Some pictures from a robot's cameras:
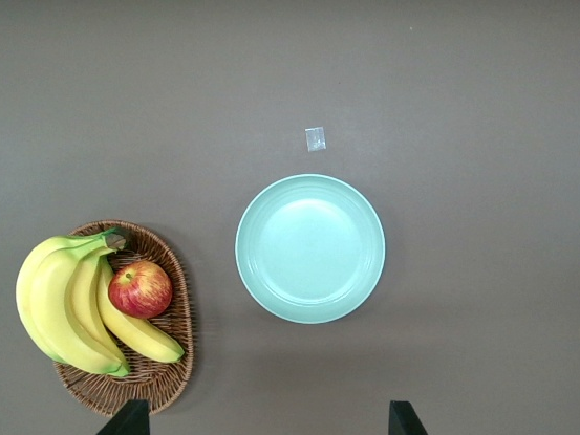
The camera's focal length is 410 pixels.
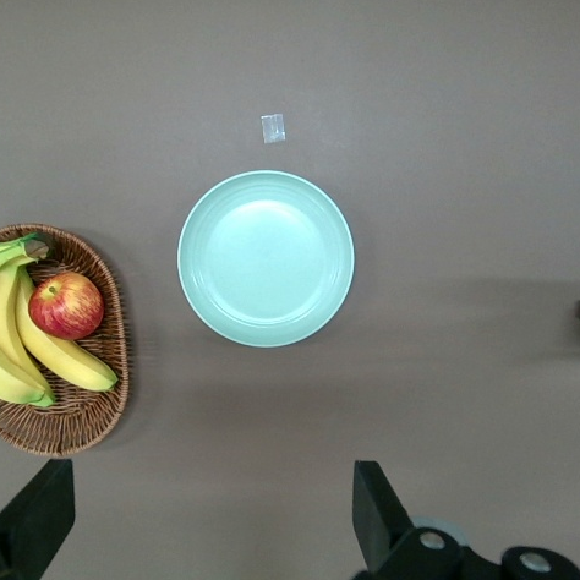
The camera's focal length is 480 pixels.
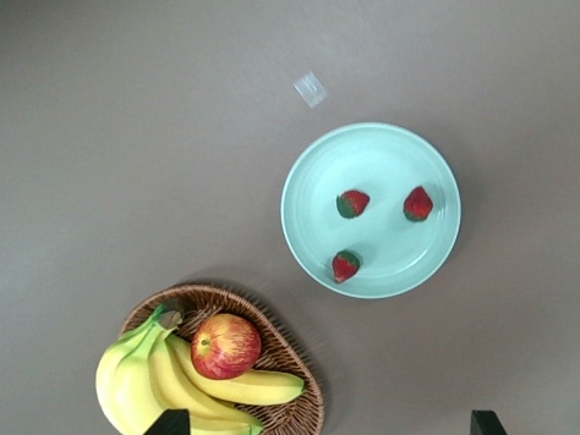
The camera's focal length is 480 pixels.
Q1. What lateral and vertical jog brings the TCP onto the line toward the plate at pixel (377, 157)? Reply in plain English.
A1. 2.6 centimeters to the right and 12.3 centimeters up, roughly.

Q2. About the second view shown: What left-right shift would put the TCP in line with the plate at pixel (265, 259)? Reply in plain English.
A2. Maybe 3.4 centimeters to the right.

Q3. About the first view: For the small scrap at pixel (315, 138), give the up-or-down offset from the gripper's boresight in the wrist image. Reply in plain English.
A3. You need 18.5 centimeters up.

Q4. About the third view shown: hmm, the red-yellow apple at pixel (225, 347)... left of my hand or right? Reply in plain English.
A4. Left.

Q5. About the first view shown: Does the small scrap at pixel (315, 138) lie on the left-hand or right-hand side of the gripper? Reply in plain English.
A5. I'd say right.

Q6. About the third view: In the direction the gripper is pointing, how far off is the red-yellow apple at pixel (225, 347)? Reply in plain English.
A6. Estimated 34.7 centimeters.

